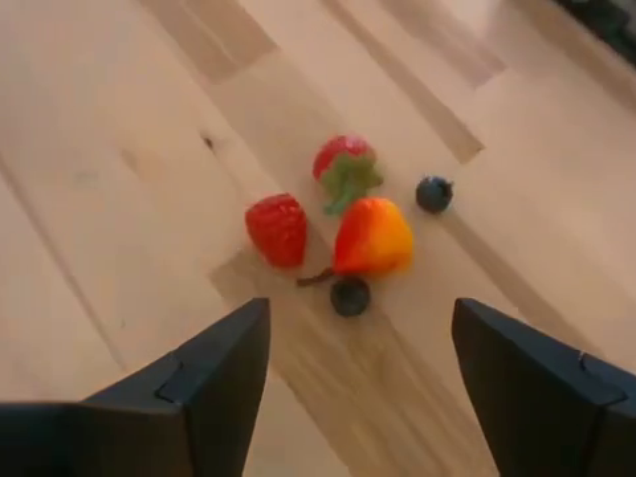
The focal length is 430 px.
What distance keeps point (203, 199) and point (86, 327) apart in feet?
0.213

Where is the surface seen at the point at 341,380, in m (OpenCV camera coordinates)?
(0.009, 0.052, 0.157)

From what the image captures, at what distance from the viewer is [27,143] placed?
183mm

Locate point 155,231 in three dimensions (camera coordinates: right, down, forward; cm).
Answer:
(-6.5, -0.3, 17.3)

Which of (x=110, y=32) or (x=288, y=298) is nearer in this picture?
(x=288, y=298)

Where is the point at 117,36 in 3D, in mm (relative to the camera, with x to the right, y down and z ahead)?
(-95, -95, 204)

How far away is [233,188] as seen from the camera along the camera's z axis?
0.593 feet

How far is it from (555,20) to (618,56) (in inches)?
1.44

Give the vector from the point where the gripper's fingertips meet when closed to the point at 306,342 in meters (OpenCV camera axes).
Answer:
(-0.017, 0.019, 0.052)

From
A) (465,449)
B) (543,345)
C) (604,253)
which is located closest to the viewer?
(543,345)

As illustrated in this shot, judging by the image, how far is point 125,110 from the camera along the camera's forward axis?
191 mm

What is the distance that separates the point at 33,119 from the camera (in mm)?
187

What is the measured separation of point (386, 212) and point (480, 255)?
0.052 metres

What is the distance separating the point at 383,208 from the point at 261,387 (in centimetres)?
8.0

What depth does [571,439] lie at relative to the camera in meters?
0.062

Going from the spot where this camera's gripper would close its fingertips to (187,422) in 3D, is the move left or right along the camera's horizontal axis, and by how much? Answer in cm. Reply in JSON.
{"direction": "left", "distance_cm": 3.0}

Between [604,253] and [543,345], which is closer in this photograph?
[543,345]

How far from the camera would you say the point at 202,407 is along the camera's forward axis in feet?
0.201

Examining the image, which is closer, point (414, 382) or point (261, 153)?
point (414, 382)

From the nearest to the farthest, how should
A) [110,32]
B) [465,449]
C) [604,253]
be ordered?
[465,449]
[604,253]
[110,32]

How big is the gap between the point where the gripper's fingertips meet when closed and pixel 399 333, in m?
0.060

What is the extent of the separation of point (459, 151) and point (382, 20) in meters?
0.081

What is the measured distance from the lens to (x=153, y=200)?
0.177 metres

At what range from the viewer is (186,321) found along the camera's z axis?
0.531ft

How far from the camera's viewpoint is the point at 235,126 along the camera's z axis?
191mm

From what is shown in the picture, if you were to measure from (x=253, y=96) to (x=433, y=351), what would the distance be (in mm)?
135

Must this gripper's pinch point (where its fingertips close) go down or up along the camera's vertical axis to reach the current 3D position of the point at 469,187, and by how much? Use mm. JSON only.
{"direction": "up", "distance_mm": 42}
